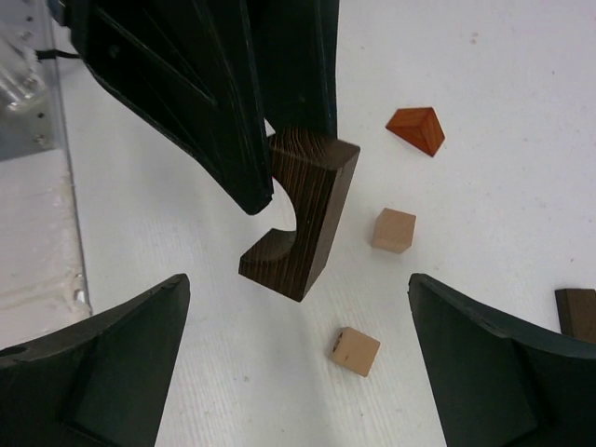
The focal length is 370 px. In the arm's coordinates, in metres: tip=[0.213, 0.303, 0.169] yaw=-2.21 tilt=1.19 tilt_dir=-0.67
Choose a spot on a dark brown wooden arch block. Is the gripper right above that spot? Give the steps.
Dark brown wooden arch block: pixel (307, 209)
Where the gripper would land: (302, 273)
Error right in the picture ≈ 0.000 m
Error up in the picture ≈ 0.016 m
Picture right, in the arm's axes = (cos(yaw), sin(yaw)) = (cos(-2.21), sin(-2.21)) = (-0.597, -0.803)
Picture up, in the arm's axes = (-sin(yaw), cos(yaw)) = (0.803, -0.597)
Move = error right × picture right + error up × picture up = 0.000 × (-0.597, -0.803) + 0.016 × (0.803, -0.597) = (0.013, -0.010) m
Target = tip + move = (0.213, 0.303) + (0.013, -0.010) = (0.226, 0.293) m
Length of the move = √(0.013² + (-0.010)²) = 0.016 m
Lined up (within 0.02 m)? 0.016 < 0.02, so yes
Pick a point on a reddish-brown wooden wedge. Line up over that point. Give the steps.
Reddish-brown wooden wedge: pixel (416, 129)
Where the gripper would land: (302, 273)
Error right in the picture ≈ 0.123 m
Error up in the picture ≈ 0.176 m
Picture right, in the arm's axes = (cos(yaw), sin(yaw)) = (cos(-2.21), sin(-2.21)) = (-0.597, -0.803)
Picture up, in the arm's axes = (-sin(yaw), cos(yaw)) = (0.803, -0.597)
Move = error right × picture right + error up × picture up = 0.123 × (-0.597, -0.803) + 0.176 × (0.803, -0.597) = (0.068, -0.204) m
Target = tip + move = (0.213, 0.303) + (0.068, -0.204) = (0.281, 0.099) m
Length of the move = √(0.068² + (-0.204)²) = 0.215 m
Lined up already (within 0.02 m)? 0.215 ≥ 0.02, so no
